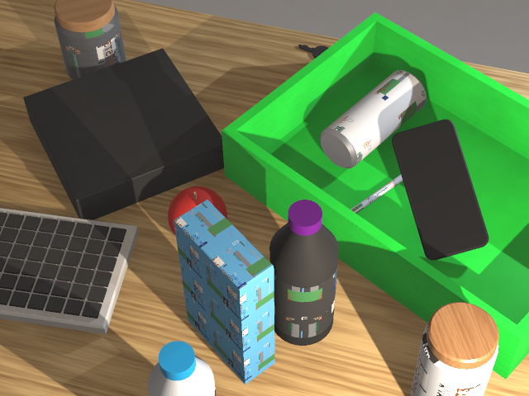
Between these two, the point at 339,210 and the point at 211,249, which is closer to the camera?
the point at 211,249

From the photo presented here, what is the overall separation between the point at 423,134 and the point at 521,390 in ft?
0.93

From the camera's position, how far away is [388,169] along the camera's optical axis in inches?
43.65

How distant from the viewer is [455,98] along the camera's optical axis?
1141 millimetres

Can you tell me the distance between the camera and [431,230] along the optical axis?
1.03 m

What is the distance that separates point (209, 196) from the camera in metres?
1.02

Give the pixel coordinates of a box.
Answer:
[227, 289]

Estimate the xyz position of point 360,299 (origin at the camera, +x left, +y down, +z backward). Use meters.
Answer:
(-0.098, 0.104, -1.004)

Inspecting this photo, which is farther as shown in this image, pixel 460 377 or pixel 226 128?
pixel 226 128

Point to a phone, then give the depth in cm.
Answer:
(440,190), 103.1 cm

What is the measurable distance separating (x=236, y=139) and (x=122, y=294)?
0.666 feet

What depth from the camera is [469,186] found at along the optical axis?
1.03 metres

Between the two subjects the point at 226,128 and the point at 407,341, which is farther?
the point at 226,128

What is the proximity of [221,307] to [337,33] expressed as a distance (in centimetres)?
173.8

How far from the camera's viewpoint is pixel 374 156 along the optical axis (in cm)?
112.1

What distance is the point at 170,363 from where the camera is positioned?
0.80 meters

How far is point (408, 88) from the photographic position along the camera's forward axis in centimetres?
111.8

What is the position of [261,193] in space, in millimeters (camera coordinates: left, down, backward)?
(3, -5, -1072)

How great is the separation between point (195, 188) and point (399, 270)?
230 millimetres
